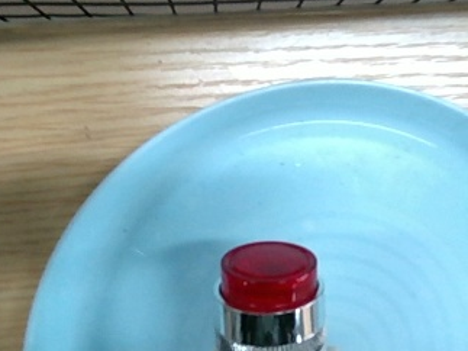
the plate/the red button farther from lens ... the plate
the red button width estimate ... 2.2 centimetres
